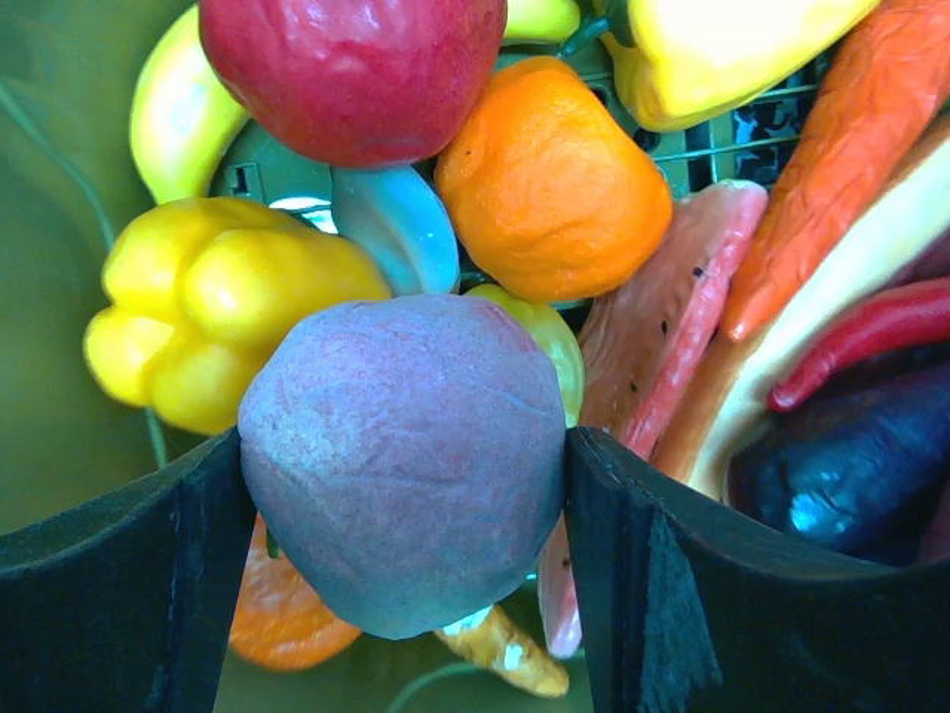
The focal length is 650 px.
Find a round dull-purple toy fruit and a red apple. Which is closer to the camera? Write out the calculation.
Round dull-purple toy fruit: at (403, 422), depth ≈ 11.4 cm
Red apple: at (354, 75), depth ≈ 13.8 cm
Depths: 11.4 < 13.8
Answer: round dull-purple toy fruit
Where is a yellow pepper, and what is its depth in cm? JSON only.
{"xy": [223, 271], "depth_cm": 15.7}
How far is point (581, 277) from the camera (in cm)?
18.5
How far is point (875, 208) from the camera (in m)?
0.201
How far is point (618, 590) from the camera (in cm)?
11.0
